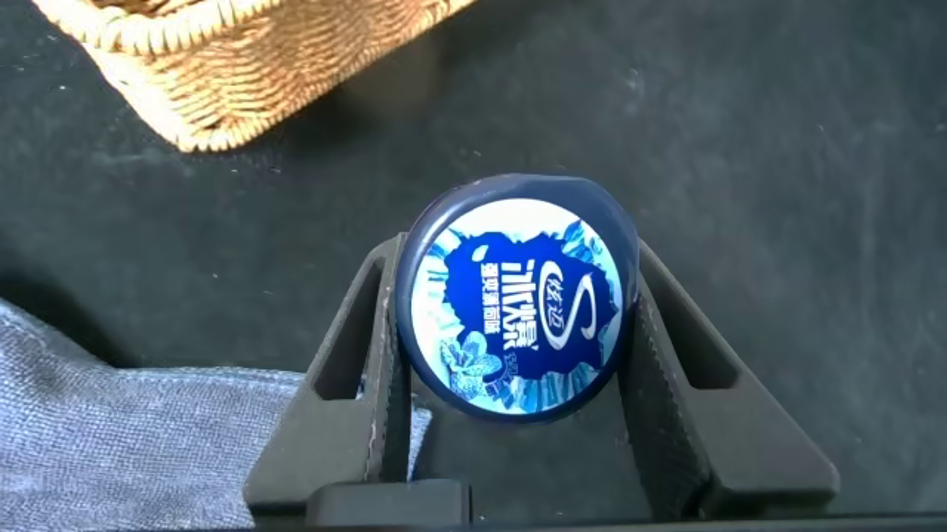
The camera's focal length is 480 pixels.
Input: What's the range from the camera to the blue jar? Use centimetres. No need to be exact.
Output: 9
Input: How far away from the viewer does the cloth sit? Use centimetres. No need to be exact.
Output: 14
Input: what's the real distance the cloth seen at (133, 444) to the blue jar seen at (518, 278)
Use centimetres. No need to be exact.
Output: 13
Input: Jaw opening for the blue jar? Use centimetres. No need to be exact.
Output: 5
